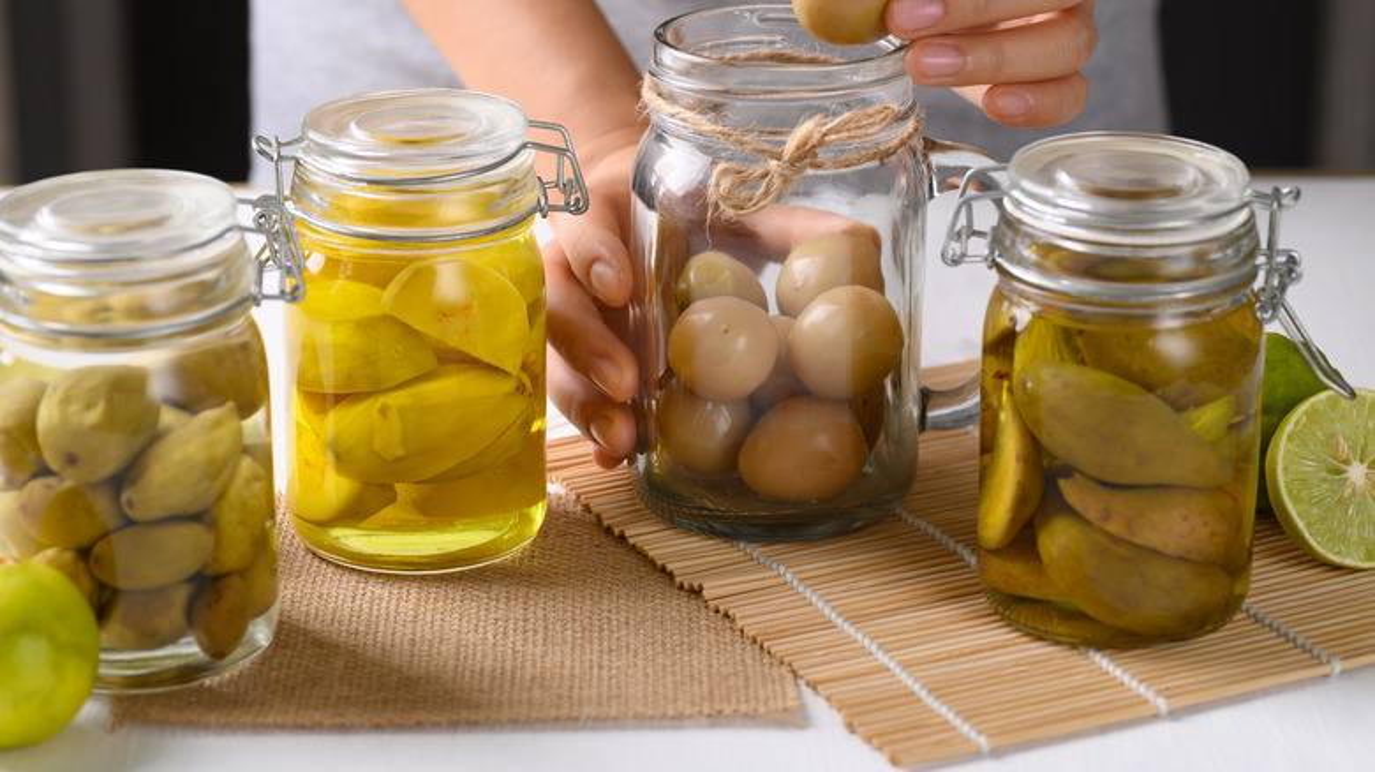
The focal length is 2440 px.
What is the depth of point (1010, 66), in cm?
66.7
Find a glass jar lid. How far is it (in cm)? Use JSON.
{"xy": [1127, 187], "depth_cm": 56.4}
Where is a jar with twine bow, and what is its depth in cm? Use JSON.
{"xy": [780, 281], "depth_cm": 63.7}
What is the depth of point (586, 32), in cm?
83.8
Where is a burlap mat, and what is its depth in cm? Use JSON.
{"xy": [483, 647], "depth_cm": 59.8}
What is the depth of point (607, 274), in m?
0.659
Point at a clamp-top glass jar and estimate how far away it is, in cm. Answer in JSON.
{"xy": [1120, 385], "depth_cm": 56.9}
